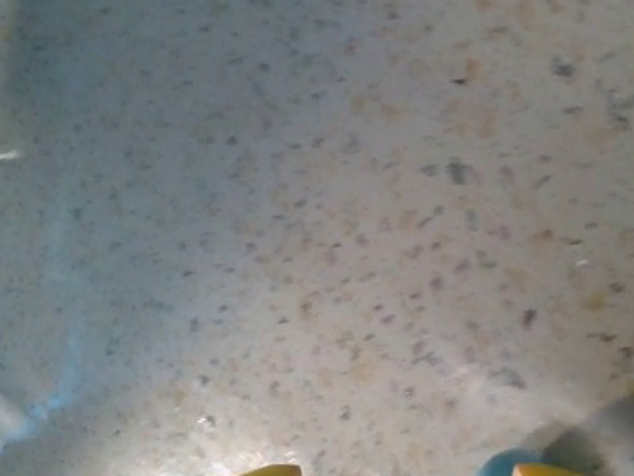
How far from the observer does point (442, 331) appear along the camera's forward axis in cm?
12.5

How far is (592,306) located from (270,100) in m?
0.088

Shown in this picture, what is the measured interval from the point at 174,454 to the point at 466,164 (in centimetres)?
13.3

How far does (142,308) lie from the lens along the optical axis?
0.678 ft

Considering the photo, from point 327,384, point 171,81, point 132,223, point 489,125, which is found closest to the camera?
point 489,125

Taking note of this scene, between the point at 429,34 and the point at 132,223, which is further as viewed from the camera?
the point at 132,223

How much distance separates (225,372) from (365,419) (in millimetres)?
50

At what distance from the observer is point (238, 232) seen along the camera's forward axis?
16.8 centimetres

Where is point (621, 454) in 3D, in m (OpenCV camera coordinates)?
(0.049, 0.035, 0.100)

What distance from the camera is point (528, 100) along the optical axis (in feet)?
0.353

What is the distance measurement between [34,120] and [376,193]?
0.165 m

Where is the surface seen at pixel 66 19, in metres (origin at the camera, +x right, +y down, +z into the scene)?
(-0.080, -0.071, 0.226)

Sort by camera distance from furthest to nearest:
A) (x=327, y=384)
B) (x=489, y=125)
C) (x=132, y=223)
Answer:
(x=132, y=223) > (x=327, y=384) > (x=489, y=125)

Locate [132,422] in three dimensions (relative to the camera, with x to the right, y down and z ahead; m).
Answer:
(-0.058, 0.059, 0.218)

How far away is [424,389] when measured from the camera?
12.9cm

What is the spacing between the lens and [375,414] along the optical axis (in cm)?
14.0

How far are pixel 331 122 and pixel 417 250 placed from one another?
3.5cm

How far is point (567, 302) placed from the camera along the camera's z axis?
0.345ft

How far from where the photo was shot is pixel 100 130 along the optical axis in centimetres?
21.6

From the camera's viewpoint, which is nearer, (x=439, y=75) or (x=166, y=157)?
(x=439, y=75)

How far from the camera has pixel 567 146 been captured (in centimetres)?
10.3

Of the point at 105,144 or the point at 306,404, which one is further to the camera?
the point at 105,144

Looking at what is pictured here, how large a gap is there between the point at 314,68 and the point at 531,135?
55 mm
